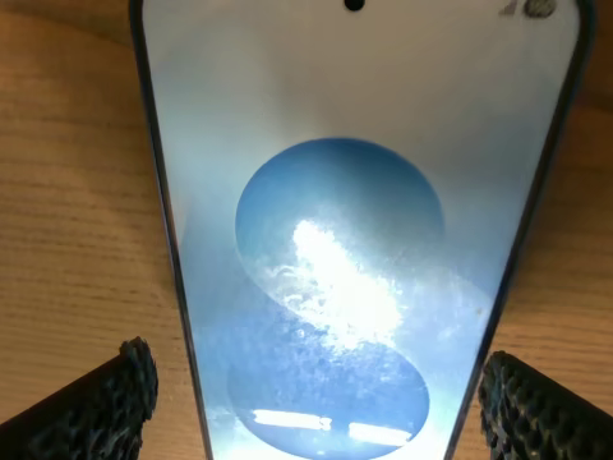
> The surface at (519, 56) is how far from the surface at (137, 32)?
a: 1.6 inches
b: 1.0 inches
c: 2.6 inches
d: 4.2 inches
c
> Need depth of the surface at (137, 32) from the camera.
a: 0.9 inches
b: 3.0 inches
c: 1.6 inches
b
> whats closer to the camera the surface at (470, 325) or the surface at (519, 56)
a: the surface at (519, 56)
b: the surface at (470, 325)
a
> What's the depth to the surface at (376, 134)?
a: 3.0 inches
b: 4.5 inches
a
